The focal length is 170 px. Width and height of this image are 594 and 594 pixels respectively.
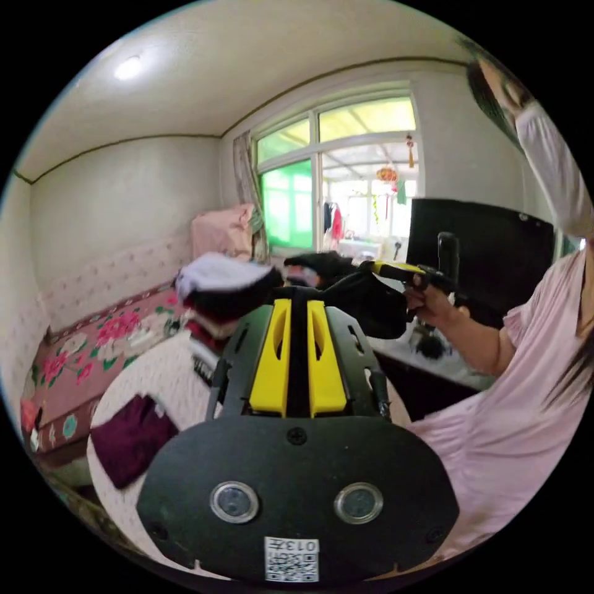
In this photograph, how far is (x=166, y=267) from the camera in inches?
87.61

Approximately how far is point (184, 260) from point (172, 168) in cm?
146.5

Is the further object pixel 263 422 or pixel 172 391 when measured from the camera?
pixel 172 391

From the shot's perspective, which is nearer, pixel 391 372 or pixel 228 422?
pixel 228 422

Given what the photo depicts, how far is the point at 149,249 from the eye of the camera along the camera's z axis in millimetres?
1940

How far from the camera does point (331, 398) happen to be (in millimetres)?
64

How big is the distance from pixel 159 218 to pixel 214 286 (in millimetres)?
2525

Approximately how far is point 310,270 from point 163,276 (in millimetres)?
2616

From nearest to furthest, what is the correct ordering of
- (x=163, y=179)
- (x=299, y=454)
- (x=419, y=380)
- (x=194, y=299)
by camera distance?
(x=299, y=454), (x=194, y=299), (x=419, y=380), (x=163, y=179)

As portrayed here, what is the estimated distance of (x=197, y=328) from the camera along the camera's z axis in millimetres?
528

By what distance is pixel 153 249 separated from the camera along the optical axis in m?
1.995

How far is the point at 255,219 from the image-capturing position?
202.8 centimetres

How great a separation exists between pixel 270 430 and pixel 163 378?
36.91 inches

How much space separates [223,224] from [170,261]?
1227mm

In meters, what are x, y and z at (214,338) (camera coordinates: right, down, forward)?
(-0.287, 0.123, 0.536)

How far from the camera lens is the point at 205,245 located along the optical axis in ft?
6.716

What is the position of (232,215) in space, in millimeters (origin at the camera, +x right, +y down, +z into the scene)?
(-809, -1041, 1862)

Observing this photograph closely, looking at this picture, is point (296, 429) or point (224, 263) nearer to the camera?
point (296, 429)

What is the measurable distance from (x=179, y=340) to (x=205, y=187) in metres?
2.479

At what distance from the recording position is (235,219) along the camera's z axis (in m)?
1.843

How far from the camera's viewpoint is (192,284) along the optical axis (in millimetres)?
476

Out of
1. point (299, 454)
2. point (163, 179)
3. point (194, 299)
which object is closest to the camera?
point (299, 454)

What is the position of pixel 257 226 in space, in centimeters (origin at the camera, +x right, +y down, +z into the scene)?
(-55.0, -95.3, 206.7)
